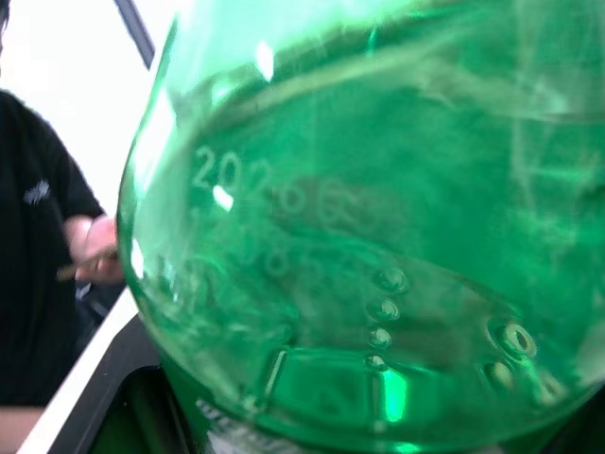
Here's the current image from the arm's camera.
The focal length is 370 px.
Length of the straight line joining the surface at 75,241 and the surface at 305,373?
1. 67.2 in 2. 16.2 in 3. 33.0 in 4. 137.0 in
3

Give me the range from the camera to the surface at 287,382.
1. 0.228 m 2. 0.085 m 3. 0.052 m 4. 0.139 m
2

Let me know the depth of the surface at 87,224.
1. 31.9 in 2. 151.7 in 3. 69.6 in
1

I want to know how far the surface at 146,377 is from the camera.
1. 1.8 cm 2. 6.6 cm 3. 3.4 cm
2

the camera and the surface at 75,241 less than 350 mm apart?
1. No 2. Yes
1

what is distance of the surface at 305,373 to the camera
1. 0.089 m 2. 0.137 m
1

